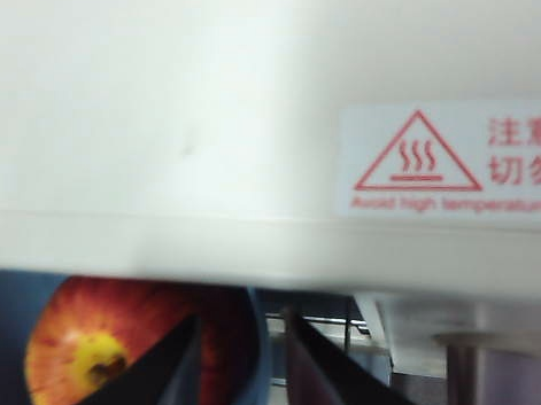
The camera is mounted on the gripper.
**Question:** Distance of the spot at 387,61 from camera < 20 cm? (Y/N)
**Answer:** Y

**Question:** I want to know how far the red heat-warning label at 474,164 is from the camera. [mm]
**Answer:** 84

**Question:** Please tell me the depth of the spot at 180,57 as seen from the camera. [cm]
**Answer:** 10.3

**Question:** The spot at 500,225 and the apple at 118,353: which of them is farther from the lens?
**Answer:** apple at 118,353

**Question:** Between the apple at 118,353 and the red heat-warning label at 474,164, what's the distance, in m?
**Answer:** 0.108

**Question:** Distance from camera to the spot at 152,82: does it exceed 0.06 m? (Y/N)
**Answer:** Y

